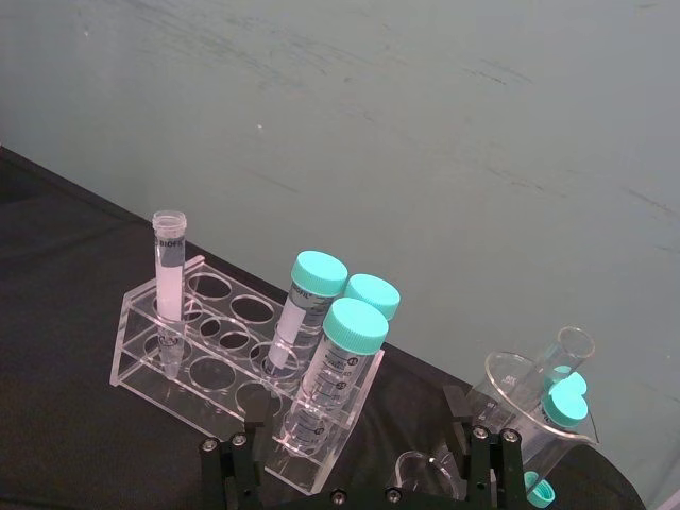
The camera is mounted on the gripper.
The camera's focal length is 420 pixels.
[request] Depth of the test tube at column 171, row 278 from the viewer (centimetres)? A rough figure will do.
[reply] 25 cm
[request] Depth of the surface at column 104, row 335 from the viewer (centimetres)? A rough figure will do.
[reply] 32 cm
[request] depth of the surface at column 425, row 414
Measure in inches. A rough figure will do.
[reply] 14 in
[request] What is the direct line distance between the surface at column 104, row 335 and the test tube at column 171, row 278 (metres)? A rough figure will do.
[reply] 0.12 m
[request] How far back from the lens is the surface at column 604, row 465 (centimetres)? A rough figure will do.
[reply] 38 cm
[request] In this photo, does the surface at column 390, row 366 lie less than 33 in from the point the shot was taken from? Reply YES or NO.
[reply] YES
